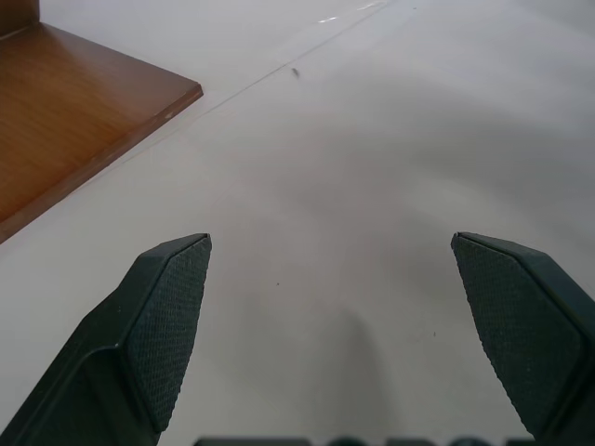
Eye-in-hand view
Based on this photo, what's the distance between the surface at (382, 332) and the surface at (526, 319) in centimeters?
6.7 centimeters.
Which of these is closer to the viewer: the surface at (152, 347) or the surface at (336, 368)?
The surface at (152, 347).
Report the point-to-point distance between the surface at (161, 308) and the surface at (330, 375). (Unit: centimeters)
7.6 centimeters.
